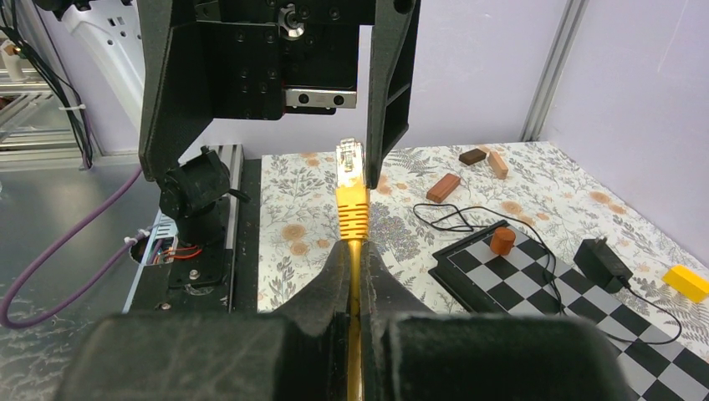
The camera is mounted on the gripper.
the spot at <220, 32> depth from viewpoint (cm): 17.9
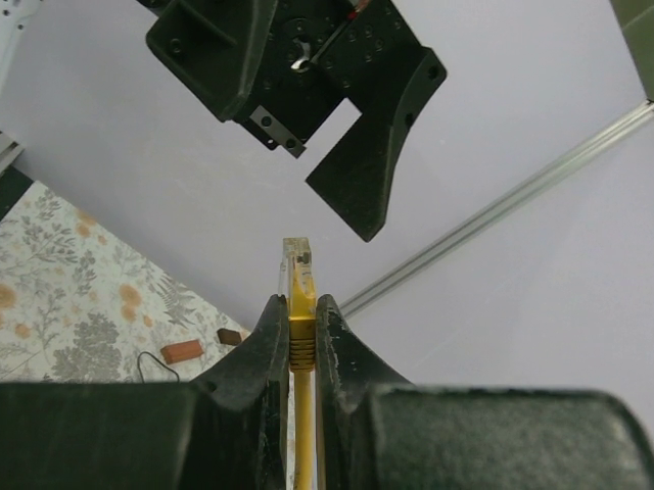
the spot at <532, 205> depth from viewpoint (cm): 92.5
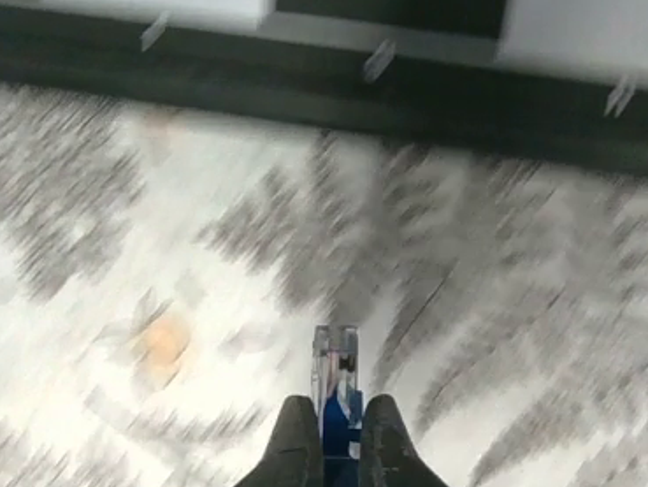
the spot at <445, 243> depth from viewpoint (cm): 15.7
